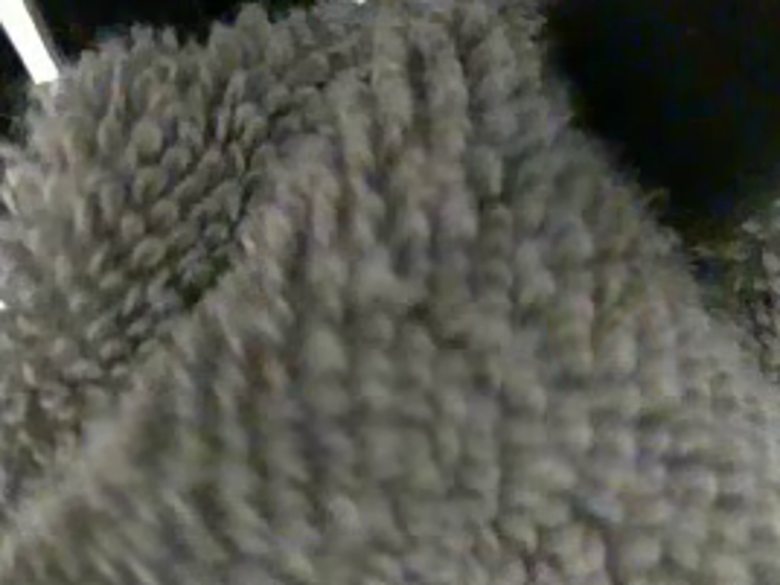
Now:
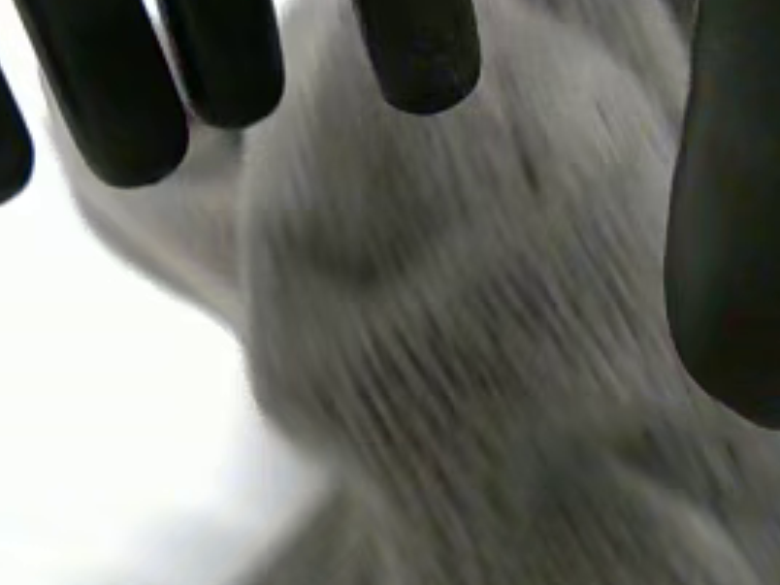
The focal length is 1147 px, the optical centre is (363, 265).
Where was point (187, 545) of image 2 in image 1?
out of view
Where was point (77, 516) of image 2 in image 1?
out of view
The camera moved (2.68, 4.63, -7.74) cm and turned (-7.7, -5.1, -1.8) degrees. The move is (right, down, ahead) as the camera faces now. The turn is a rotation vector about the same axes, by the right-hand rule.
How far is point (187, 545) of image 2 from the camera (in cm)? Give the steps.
Same point in image 1: out of view, so can't triangulate
Depth ≈ 29.8 cm
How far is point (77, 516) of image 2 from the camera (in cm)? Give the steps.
Same point in image 1: out of view, so can't triangulate
Depth ≈ 32.0 cm
